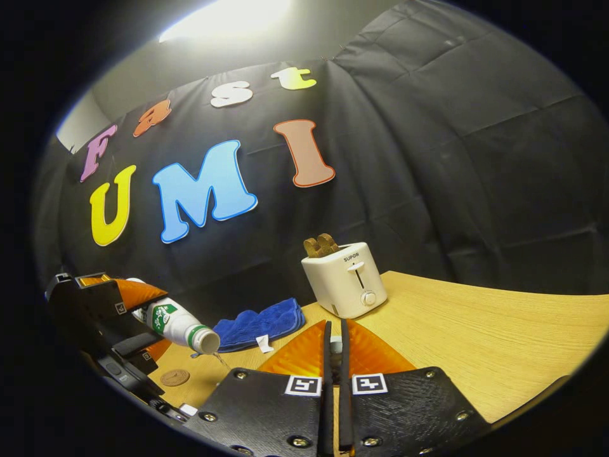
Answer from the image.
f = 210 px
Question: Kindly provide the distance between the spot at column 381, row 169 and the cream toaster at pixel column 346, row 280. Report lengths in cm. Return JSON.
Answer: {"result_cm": 52.1}

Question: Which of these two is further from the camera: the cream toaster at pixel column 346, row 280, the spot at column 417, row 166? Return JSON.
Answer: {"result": "spot at column 417, row 166"}

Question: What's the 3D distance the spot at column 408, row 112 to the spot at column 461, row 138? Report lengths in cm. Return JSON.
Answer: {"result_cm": 24.5}

